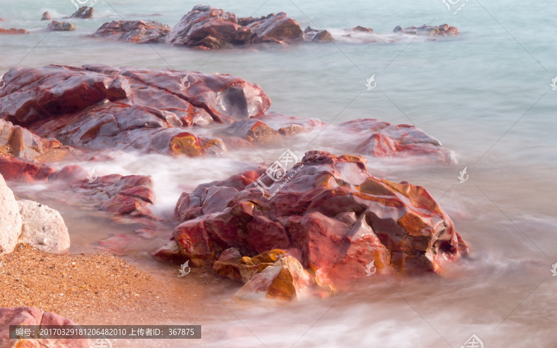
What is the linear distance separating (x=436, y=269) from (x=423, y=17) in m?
22.1

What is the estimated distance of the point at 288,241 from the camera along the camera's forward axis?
4.68 meters

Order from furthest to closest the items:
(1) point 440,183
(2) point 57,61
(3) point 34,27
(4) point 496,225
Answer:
(3) point 34,27
(2) point 57,61
(1) point 440,183
(4) point 496,225

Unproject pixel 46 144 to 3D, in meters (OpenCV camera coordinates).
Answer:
(-3.52, -0.44, 7.93)

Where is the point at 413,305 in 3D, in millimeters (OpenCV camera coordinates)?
(1114, 1081, 4309)

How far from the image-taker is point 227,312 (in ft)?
13.2

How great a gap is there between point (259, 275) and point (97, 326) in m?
1.28

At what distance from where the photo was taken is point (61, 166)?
729cm

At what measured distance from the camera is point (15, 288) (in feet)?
12.6

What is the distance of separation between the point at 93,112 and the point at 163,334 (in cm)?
608

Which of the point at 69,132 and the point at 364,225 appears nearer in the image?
the point at 364,225

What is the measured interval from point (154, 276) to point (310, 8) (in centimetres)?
2654

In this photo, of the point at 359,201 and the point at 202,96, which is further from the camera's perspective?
the point at 202,96

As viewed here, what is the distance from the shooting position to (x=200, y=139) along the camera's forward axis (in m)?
7.96

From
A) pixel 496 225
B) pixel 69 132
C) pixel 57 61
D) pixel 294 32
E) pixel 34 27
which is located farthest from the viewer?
pixel 34 27

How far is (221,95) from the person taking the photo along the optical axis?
386 inches

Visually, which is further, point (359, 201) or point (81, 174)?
point (81, 174)

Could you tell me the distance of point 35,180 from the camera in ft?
21.5

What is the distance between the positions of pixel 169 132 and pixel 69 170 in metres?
1.68

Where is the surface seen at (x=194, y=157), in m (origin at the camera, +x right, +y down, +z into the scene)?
(-1.22, -0.23, 7.63)

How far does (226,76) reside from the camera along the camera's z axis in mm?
10023

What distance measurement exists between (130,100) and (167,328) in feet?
20.2

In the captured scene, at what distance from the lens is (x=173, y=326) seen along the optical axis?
3730 mm
